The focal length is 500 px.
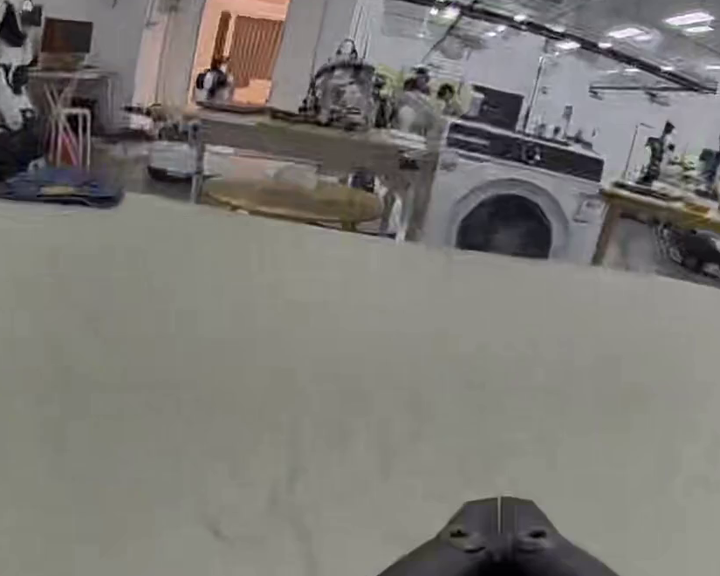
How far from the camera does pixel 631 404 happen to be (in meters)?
0.584

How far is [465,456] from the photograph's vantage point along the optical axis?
467 mm

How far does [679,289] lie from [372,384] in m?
1.025

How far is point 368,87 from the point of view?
68.00 inches

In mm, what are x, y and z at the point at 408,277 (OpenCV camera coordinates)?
(91, -20, 931)

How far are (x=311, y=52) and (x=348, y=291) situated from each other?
5.929m

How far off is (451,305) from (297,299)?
26.1 cm

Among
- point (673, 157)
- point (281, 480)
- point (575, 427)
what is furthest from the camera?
point (673, 157)

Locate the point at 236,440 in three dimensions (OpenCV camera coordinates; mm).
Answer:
(-118, 138, 445)

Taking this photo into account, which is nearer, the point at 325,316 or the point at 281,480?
the point at 281,480

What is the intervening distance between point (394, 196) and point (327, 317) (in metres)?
1.310

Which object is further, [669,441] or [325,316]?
[325,316]

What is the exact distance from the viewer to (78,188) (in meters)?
0.971

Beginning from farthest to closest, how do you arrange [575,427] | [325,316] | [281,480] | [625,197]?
[625,197] → [325,316] → [575,427] → [281,480]

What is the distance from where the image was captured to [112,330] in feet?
1.869

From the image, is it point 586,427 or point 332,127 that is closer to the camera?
point 586,427

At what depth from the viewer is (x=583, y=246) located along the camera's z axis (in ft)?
5.540

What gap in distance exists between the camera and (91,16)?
16.138 ft

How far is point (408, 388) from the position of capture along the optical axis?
57.0 centimetres

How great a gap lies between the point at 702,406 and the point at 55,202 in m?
1.239

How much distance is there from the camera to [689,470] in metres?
0.454

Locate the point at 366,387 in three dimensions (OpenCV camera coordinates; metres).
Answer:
(0.006, 0.112, 0.558)
